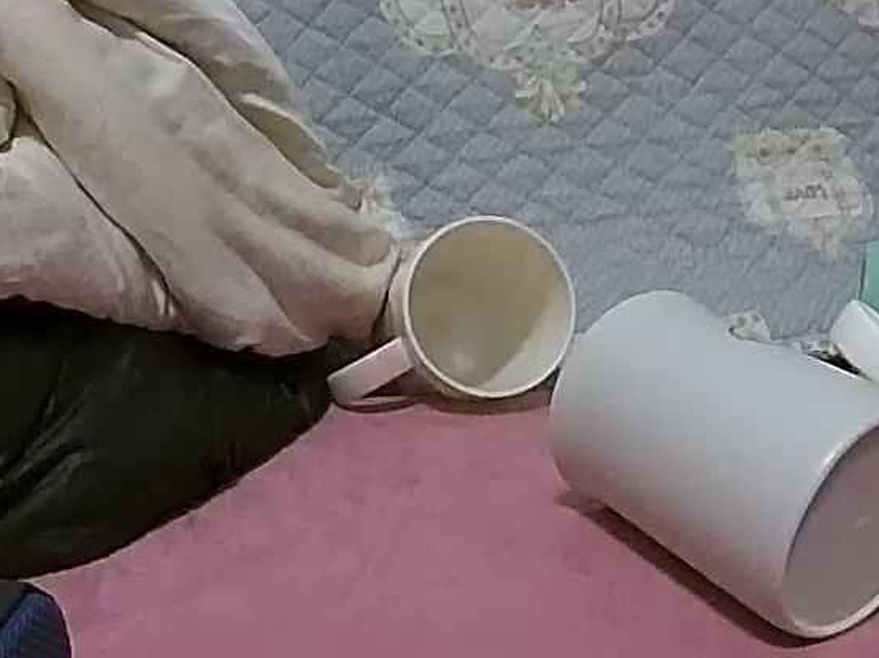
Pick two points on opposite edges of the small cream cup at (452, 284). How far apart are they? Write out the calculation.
Physical size ≈ 8.2 cm
Edges: (451, 401), (453, 222)
Size in the image = √((453 − 451)² + (401 − 222)²) = 179 px
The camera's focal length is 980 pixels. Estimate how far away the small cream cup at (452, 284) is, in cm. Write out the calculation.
Depth = focal length × physical size / size in the image = 980 × 8.2 / 179 = 44.9 cm
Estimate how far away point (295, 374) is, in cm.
43.5
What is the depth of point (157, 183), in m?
0.36
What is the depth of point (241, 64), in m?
0.42
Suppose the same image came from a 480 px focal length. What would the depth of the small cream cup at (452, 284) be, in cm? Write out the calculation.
Depth = focal length × physical size / size in the image = 480 × 8.2 / 179 = 22.0 cm
